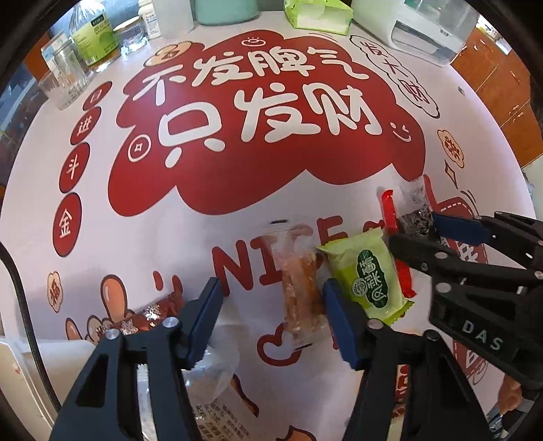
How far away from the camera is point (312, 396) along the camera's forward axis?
0.108 metres

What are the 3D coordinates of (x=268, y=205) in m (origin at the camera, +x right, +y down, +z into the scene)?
(-0.001, -0.017, 0.139)

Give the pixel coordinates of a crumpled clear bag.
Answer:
(210, 373)

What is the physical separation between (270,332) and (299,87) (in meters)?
0.216

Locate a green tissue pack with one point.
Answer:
(319, 17)

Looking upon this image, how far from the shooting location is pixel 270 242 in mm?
133

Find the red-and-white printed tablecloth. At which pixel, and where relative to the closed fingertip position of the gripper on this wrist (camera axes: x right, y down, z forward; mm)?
(203, 231), offset (-44, -34, 3)

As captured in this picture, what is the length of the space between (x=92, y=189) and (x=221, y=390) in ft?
0.628

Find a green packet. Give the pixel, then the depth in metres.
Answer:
[369,275], 0.114 metres

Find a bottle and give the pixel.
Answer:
(95,37)

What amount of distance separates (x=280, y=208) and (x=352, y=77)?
0.195 meters

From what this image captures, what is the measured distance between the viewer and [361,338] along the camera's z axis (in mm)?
65

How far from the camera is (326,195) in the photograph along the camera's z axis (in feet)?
0.471

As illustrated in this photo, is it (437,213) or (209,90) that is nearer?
(437,213)

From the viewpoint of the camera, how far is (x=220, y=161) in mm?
147

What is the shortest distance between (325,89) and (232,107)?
0.324 feet

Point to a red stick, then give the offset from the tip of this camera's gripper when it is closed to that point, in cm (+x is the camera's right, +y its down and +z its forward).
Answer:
[390, 217], offset (8.4, -4.4, -0.1)

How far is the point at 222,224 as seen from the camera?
0.135 meters

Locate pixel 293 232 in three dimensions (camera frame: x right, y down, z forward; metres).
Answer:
(0.015, 0.002, 0.136)

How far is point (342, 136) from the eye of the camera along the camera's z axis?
15.9 cm

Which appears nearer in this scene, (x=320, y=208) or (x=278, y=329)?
(x=278, y=329)

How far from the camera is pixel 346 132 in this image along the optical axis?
6.30 inches

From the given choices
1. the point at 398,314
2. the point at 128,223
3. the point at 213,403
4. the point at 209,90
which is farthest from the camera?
the point at 209,90
